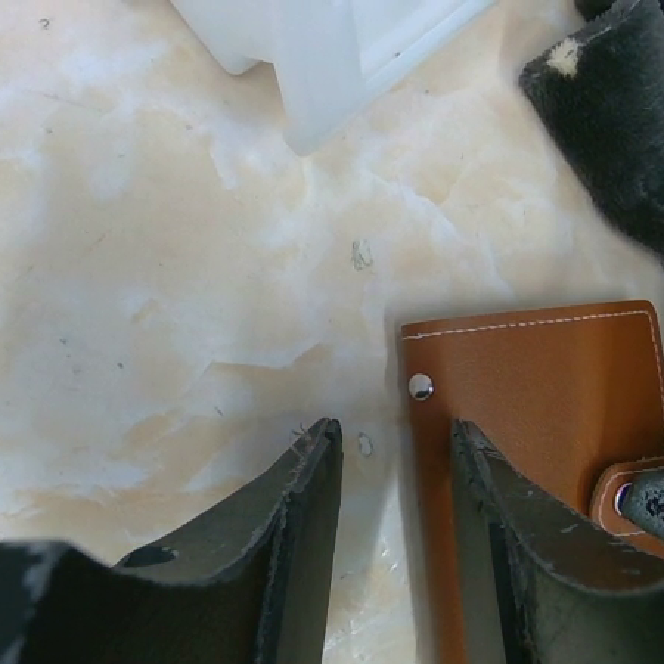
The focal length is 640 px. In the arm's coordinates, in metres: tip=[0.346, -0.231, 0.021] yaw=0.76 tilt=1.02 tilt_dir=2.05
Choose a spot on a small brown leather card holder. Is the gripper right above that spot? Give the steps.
Small brown leather card holder: at (548, 375)
Where the gripper would land: (373, 435)
Offset right in the picture ~ 0.044 m
Offset up in the picture ~ 0.015 m
Picture right, in the arm's axes = (cos(yaw), sin(yaw)) = (cos(0.76), sin(0.76)) = (0.725, 0.689)
Picture up, in the arm's axes = (-sin(yaw), cos(yaw)) = (-0.689, 0.725)
Move = offset right * picture right + offset up * picture up = 0.044 * (0.725, 0.689) + 0.015 * (-0.689, 0.725) = (0.022, 0.041) m
Target = tip + move = (0.346, -0.231) + (0.022, 0.041) = (0.368, -0.190) m
Distance to move = sqrt(0.022**2 + 0.041**2) = 0.047 m
Lined up (within 0.02 m)? 0.047 >= 0.02, so no
